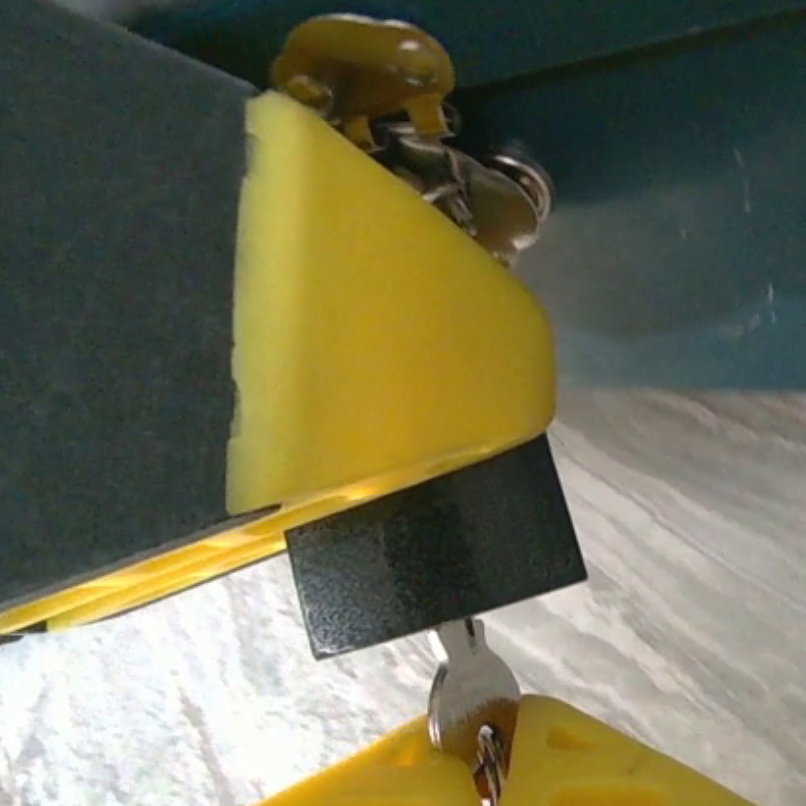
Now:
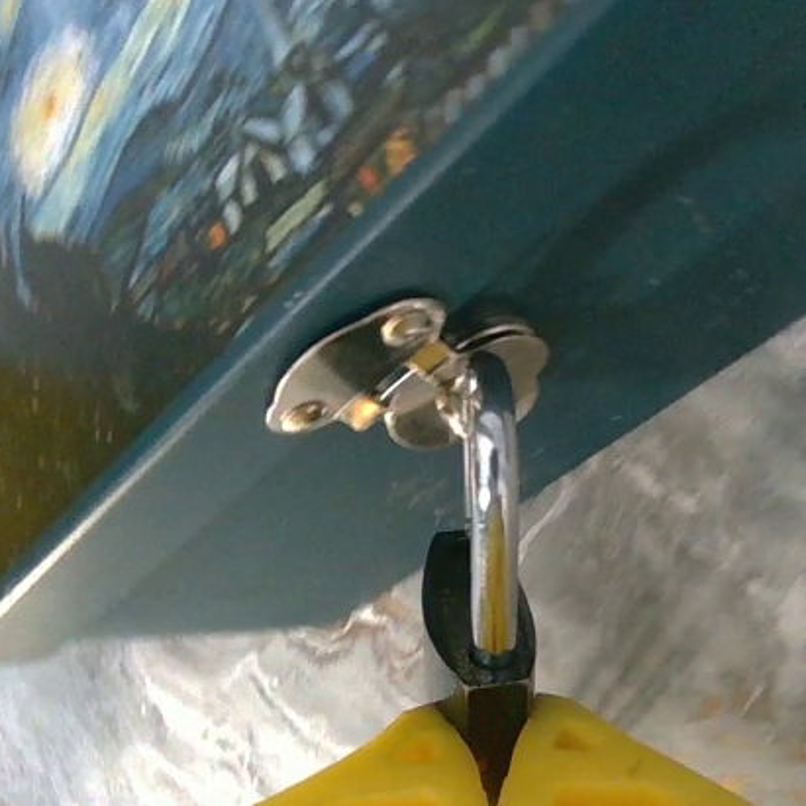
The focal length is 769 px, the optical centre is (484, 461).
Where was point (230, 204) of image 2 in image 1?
out of view
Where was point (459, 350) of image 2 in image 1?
moved
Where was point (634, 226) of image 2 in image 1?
moved
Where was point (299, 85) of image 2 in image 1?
out of view
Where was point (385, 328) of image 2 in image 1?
moved
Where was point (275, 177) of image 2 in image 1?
out of view
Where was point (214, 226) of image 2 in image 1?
out of view
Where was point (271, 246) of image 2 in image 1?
out of view
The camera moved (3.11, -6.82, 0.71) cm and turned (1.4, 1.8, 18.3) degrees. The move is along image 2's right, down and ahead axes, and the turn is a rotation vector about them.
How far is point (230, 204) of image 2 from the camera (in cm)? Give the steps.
Same point in image 1: out of view, so can't triangulate
Estimated depth ≈ 7.5 cm
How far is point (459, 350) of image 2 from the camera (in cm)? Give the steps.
Same point in image 1: it moved, so can't triangulate
Estimated depth ≈ 7.7 cm
